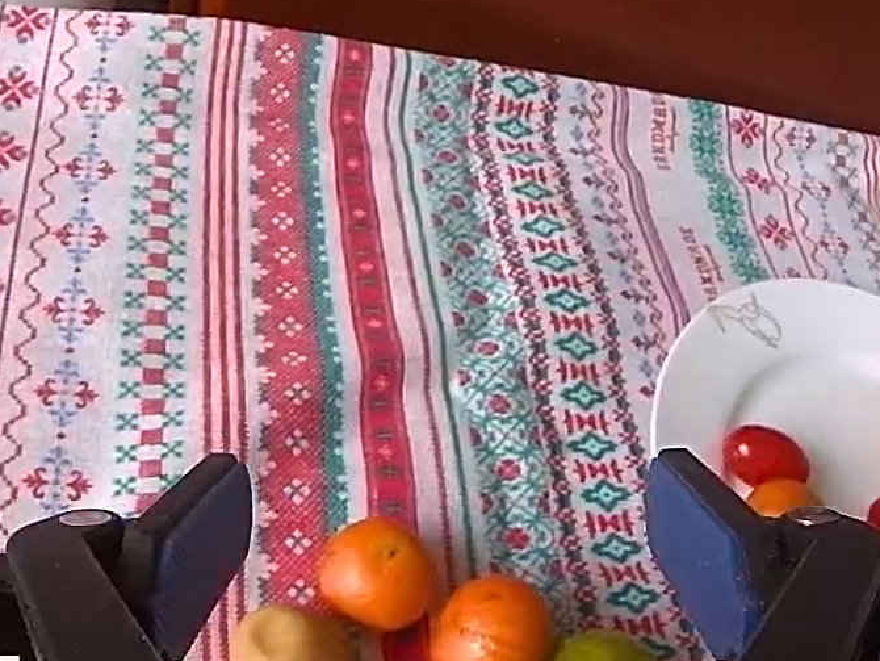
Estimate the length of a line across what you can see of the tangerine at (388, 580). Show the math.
True size ≈ 3.0 cm
Edges: (327, 540), (428, 607)
Apparent size = √((428 − 327)² + (607 − 540)²) = 121 px
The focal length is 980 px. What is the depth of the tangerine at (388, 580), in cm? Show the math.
Distance from the camera = focal length × true size ÷ apparent size = 980 × 3.0 ÷ 121 = 24.3 cm
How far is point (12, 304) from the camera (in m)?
0.272
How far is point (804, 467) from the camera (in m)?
0.295
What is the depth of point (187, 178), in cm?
32.6
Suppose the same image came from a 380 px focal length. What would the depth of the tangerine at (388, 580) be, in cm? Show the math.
Distance from the camera = focal length × true size ÷ apparent size = 380 × 3.0 ÷ 121 = 9.4 cm
